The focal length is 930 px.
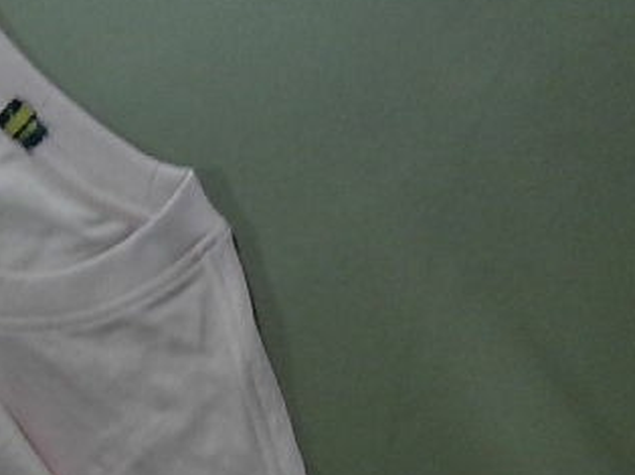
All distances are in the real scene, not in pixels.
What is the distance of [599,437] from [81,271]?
0.568 feet

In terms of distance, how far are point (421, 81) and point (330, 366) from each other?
9.5cm

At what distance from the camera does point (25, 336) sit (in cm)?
31.7

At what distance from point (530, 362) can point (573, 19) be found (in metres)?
0.105

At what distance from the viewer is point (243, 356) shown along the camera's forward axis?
1.007 ft

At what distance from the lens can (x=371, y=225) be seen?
304 mm

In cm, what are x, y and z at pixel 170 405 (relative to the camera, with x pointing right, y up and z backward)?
(-4.9, -5.6, -30.9)

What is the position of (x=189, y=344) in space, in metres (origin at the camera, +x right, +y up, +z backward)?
(-0.043, -0.036, -0.309)

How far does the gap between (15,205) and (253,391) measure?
105mm

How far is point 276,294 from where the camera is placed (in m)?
0.307

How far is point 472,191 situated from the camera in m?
0.300

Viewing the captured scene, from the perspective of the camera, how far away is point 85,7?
1.034ft

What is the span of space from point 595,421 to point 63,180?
7.36 inches

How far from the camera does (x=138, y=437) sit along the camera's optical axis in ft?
1.019

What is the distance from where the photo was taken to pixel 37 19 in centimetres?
31.7

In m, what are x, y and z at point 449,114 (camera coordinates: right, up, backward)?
(0.041, 0.038, -0.302)

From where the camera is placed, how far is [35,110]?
315 mm

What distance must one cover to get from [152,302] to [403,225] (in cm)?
8.6
